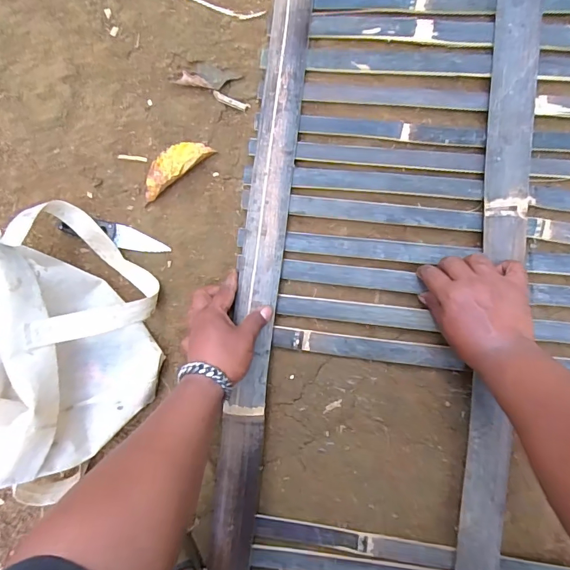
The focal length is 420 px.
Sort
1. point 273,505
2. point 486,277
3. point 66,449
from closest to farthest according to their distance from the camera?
point 486,277 → point 66,449 → point 273,505

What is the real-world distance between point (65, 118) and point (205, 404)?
0.441 meters

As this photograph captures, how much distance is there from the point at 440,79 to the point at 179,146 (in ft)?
1.132

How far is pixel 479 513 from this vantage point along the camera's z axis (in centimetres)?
48.3

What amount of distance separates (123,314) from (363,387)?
302 mm

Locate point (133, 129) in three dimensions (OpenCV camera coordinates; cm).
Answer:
(-20.5, -21.0, 56.6)

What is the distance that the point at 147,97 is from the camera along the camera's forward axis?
1.857 ft

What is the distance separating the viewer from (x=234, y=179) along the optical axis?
555 millimetres

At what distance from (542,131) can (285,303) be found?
36.7 centimetres

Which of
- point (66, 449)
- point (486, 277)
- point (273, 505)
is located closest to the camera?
point (486, 277)

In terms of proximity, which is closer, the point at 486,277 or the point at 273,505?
the point at 486,277

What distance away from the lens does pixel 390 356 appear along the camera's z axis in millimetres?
516

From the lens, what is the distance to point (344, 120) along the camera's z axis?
53.7 cm

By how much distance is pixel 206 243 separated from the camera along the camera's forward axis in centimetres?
55.3

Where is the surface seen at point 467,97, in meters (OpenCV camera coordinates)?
(0.224, -0.230, 0.510)

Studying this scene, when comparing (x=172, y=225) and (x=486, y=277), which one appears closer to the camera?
(x=486, y=277)

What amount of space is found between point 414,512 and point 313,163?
1.476ft

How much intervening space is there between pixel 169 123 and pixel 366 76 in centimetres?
26.7

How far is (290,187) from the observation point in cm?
52.6

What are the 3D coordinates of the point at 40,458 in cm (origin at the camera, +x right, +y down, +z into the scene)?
(-26.0, 18.4, 45.4)

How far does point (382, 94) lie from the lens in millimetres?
536

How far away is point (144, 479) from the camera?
30.2 centimetres

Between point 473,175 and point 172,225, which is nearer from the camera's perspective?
point 473,175
